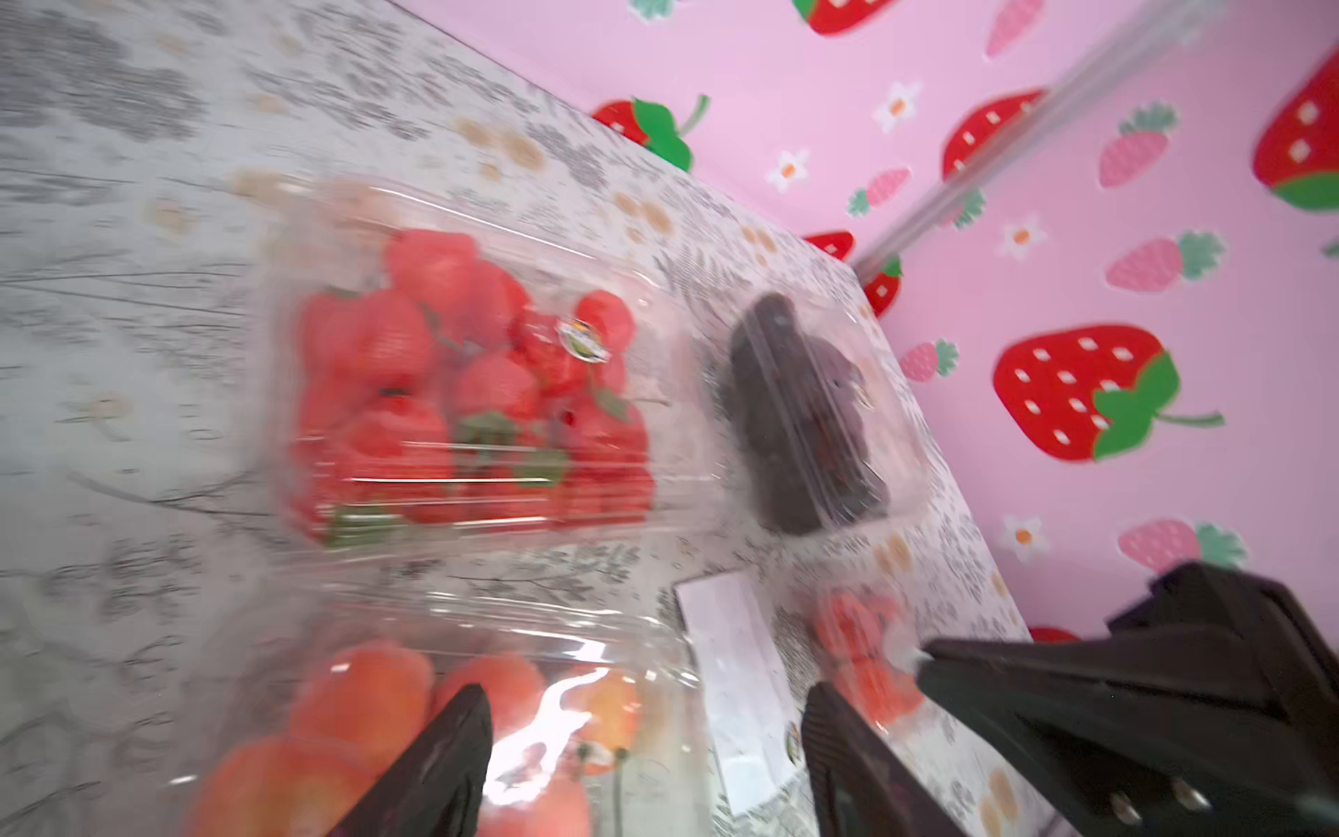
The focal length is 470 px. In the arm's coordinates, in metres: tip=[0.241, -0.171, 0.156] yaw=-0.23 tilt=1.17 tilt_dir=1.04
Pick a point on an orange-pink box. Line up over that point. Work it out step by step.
Orange-pink box: at (374, 698)
Spot straight below the gripper: (456, 742)
Gap right in the picture ≈ -0.039 m
Gap up in the picture ≈ 0.008 m
Picture right, in the arm's axes = (cos(yaw), sin(yaw)) = (cos(-0.23), sin(-0.23)) = (0.974, -0.228)
Picture up, in the arm's axes = (-sin(yaw), cos(yaw)) = (0.228, 0.974)
Move = gap right × picture right + gap up × picture up = -0.039 × (0.974, -0.228) + 0.008 × (0.228, 0.974) = (-0.036, 0.017) m
Target = tip + move = (0.241, -0.171) + (-0.036, 0.017) = (0.205, -0.154) m
Length of the move = √((-0.036)² + 0.017²) = 0.040 m
Already lined up (within 0.02 m)? 0.040 ≥ 0.02, so no
